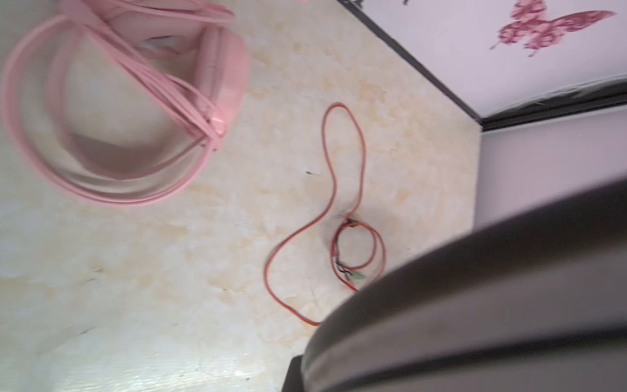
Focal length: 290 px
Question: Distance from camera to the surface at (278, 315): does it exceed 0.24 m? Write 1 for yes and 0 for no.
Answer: 1

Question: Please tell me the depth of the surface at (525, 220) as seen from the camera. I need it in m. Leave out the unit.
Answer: 0.06

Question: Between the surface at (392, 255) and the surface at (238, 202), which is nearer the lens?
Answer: surface at (238, 202)

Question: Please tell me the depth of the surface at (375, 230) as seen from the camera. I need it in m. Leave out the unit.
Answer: 0.57

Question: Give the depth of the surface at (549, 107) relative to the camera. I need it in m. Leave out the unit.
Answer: 0.77

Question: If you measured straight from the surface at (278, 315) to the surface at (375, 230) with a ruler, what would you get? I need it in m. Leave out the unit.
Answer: 0.24

